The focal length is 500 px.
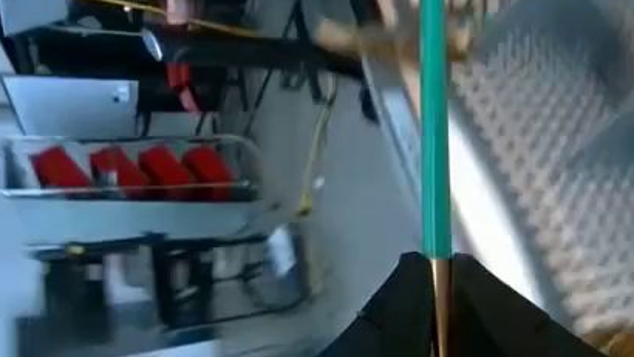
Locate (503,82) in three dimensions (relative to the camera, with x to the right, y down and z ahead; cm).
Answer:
(11.4, -5.9, 29.4)

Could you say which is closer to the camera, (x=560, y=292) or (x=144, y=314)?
(x=560, y=292)

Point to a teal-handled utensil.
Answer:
(433,146)

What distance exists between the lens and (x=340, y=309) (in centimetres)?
317.7

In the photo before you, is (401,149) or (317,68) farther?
(317,68)

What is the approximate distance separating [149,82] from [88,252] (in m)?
1.839

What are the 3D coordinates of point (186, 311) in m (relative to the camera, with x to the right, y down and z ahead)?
(-0.976, 1.016, 3.956)

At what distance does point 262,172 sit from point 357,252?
1.966 metres

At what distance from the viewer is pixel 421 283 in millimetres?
87

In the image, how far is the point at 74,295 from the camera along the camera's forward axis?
3.762 metres

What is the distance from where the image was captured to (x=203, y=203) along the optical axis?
471.4 cm

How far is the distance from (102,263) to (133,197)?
0.909 m

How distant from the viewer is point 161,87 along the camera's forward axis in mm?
4974

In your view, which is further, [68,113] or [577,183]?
[68,113]

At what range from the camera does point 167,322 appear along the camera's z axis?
3.815 metres

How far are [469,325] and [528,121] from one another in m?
0.231

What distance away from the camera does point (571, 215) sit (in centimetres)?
24.5

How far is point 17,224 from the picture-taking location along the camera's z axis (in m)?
4.101
